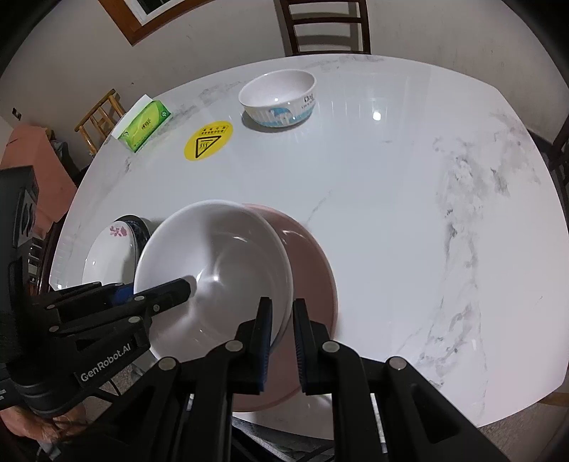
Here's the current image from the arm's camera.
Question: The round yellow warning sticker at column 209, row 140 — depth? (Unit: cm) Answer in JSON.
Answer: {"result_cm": 33.6}

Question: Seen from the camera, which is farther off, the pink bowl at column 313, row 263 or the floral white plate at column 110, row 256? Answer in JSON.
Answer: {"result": "floral white plate"}

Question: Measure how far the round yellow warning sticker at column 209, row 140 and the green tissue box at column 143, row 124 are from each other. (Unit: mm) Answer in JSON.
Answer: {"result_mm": 233}

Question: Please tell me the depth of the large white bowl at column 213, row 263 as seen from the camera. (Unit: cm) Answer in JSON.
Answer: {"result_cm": 17.6}

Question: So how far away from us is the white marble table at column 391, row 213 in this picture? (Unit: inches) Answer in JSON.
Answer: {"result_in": 8.5}

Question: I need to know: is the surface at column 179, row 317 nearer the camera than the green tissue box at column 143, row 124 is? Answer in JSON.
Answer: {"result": true}

